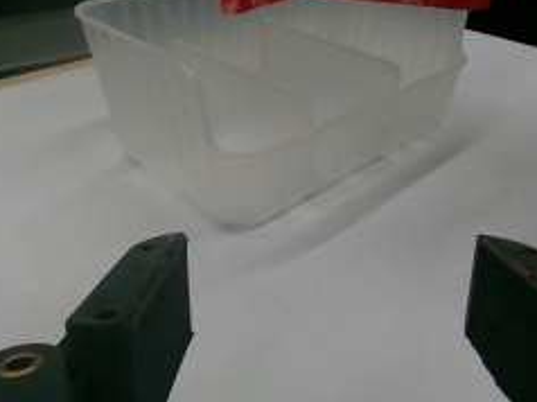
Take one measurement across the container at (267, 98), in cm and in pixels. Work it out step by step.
Actual size ≈ 23.1 cm
Opposite edges: (101, 86), (435, 129)
Apparent size = sqrt((435 - 101)^2 + (129 - 86)^2) = 337 px
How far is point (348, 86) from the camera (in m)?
0.327
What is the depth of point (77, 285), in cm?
23.8
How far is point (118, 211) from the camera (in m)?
0.284
